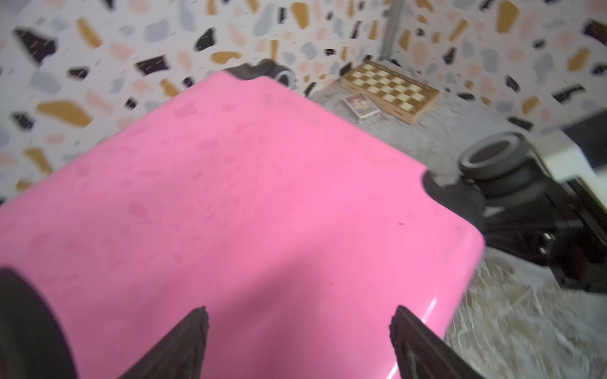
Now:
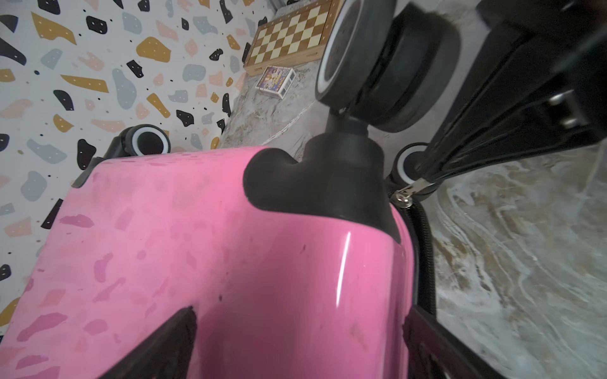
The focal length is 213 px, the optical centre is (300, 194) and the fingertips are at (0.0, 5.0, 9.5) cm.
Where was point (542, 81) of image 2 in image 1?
[547, 227]
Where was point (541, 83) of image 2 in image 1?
[546, 227]
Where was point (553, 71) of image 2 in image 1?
[555, 225]
